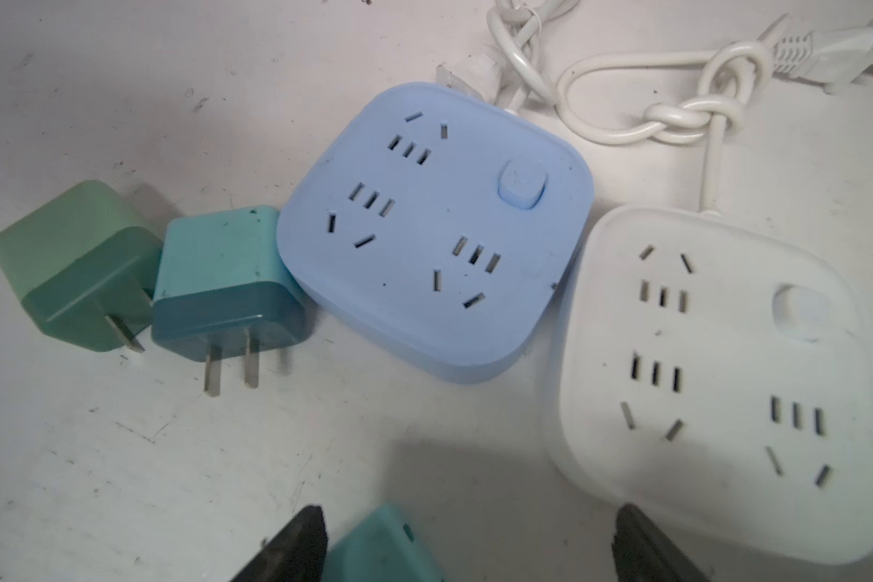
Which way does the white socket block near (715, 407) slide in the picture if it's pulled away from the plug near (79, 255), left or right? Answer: Right
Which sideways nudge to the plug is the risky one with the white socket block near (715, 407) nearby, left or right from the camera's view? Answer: Right
